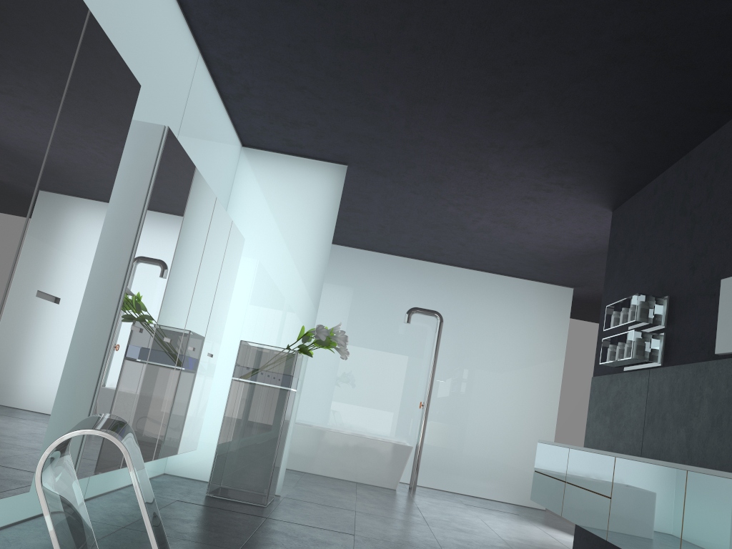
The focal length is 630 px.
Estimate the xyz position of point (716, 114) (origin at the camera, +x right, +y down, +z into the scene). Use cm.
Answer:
(274, -136, 494)

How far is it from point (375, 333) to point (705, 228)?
6483 millimetres

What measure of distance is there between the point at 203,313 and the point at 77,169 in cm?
275

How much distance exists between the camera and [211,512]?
17.2ft

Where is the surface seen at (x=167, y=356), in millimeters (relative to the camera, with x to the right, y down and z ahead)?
(-1525, 523, 4873)

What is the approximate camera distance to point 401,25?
458cm

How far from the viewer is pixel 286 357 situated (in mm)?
6195

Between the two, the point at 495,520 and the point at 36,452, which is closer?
the point at 36,452

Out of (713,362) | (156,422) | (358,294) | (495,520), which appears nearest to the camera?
(713,362)

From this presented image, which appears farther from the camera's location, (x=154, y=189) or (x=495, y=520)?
(x=495, y=520)

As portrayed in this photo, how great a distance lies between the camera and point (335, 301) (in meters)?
11.0

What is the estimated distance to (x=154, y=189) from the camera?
400 cm

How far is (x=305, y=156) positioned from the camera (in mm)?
7402

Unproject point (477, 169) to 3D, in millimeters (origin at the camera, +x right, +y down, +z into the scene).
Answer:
(1200, -1288, 6843)

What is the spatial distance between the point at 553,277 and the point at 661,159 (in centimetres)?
497

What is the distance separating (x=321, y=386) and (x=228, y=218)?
5.37 meters

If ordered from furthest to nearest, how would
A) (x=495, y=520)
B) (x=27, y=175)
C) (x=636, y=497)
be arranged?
1. (x=495, y=520)
2. (x=636, y=497)
3. (x=27, y=175)

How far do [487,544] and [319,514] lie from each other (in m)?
1.68

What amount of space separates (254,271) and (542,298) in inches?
229

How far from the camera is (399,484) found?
400 inches

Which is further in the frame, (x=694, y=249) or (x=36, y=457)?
(x=694, y=249)

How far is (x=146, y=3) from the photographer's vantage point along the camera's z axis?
14.1ft

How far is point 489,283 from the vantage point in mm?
11081
